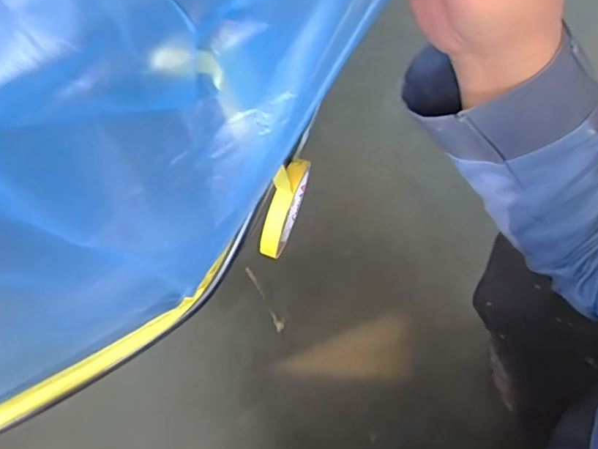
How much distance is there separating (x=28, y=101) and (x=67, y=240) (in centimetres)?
8.6

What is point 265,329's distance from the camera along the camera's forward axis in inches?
31.53

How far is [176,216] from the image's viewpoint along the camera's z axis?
25.3cm

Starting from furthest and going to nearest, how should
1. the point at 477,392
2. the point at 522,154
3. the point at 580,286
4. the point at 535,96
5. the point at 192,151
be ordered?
the point at 477,392
the point at 580,286
the point at 522,154
the point at 535,96
the point at 192,151

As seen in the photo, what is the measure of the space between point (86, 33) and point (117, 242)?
0.392ft

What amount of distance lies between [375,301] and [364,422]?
0.599ft

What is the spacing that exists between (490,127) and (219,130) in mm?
149

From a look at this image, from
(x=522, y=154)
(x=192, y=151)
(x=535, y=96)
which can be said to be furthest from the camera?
(x=522, y=154)

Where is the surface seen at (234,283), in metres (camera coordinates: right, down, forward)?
(-0.106, 0.096, 0.806)

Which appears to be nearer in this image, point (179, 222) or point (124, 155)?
point (124, 155)

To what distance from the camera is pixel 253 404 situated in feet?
2.523

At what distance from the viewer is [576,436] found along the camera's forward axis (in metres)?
0.362

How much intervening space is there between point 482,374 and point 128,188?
67.3cm

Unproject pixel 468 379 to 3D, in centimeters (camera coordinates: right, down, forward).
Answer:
(25.1, 22.9, 75.2)

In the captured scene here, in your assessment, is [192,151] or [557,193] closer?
[192,151]

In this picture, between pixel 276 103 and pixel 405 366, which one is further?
pixel 405 366

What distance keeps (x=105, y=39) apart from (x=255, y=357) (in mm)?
689

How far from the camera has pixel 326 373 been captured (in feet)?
2.579

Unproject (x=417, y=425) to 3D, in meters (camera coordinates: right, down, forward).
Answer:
(0.176, 0.300, 0.755)

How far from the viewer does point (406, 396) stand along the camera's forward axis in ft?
2.515

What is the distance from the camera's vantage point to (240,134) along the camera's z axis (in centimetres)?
24.0

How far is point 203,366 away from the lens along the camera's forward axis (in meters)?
0.779

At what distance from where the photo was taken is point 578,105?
0.267 meters
